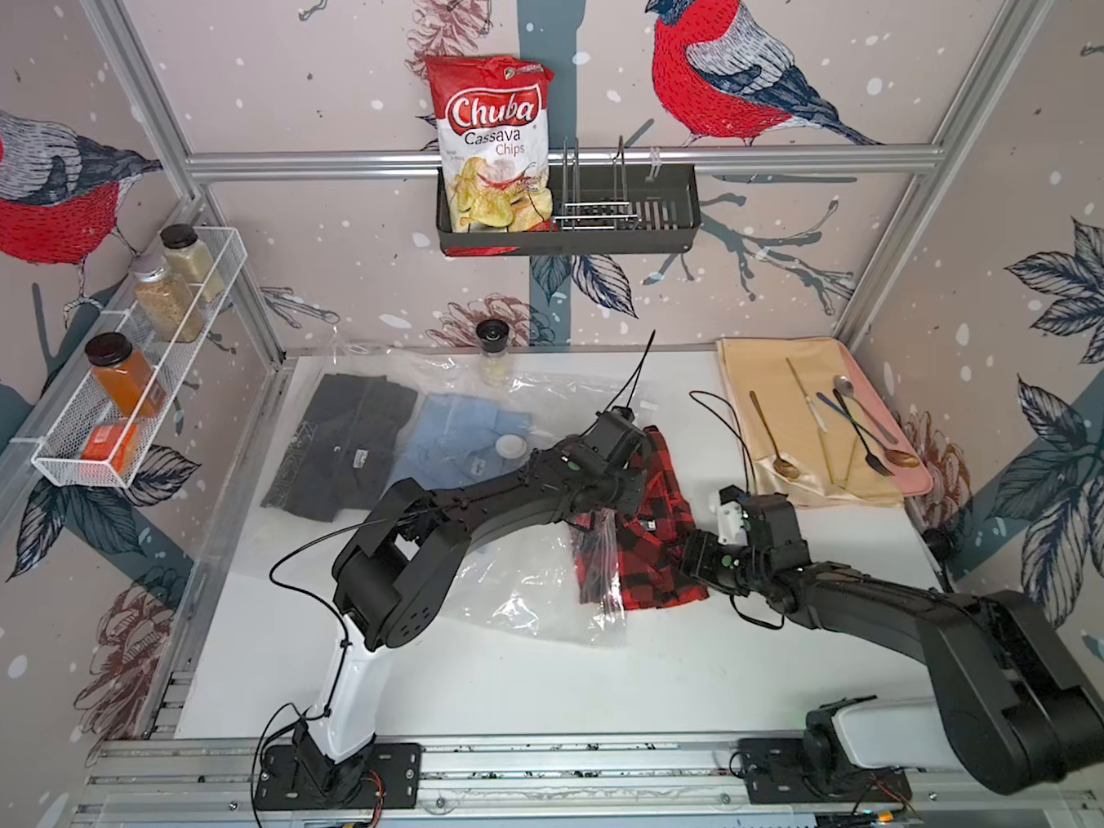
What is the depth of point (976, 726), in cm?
43.9
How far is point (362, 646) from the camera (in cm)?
54.2
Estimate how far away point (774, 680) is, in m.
0.83
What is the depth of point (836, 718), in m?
0.64
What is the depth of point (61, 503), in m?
0.73
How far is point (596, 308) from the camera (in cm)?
123.4
